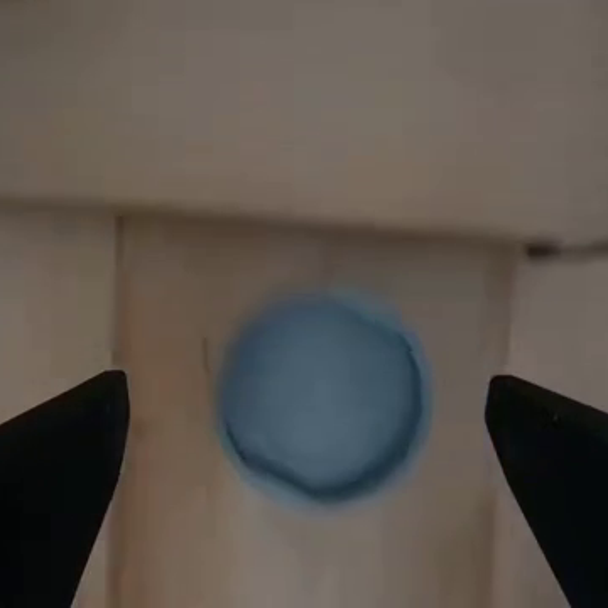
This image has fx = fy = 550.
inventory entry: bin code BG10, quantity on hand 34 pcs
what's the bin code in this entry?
the bin code is BG10.
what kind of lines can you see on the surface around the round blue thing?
it has straight seams running across it, like joins between boards.
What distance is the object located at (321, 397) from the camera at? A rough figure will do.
7 inches.
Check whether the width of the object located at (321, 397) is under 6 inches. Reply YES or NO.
YES.
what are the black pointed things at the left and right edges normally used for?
they're normally used for grabbing and holding objects.
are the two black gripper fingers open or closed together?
open, spread apart
